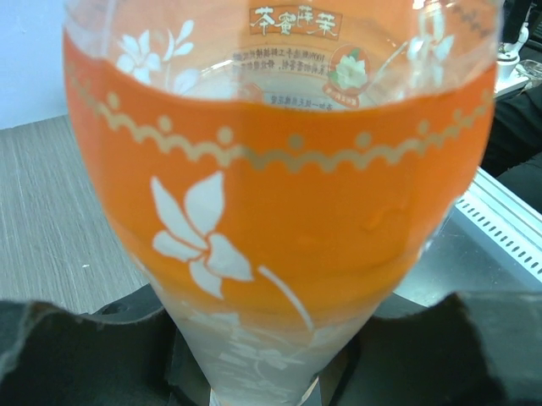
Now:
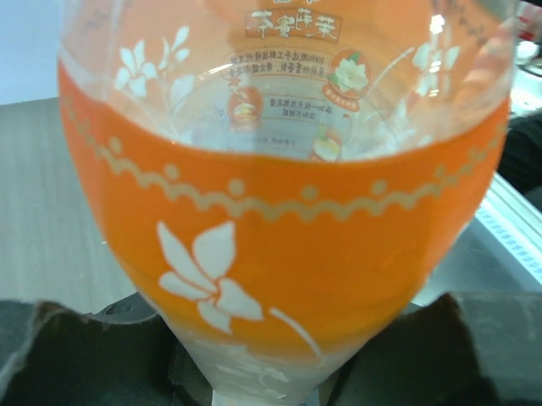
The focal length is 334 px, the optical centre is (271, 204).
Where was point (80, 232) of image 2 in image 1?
[58, 258]
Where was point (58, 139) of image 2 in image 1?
[29, 166]
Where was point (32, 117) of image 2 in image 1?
[0, 147]
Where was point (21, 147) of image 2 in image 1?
out of view
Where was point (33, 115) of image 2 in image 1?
[1, 145]
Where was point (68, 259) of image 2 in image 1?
[47, 287]
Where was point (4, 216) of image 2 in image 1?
out of view
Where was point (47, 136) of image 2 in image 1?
[17, 165]
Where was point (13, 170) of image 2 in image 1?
out of view
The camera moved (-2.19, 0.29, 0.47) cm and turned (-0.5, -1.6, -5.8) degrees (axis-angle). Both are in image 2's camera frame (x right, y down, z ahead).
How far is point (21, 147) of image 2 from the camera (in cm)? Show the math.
Same point in image 1: out of view, so can't triangulate
Depth ≈ 53.8 cm
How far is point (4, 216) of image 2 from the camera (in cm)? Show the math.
Same point in image 1: out of view, so can't triangulate
Depth ≈ 45.7 cm
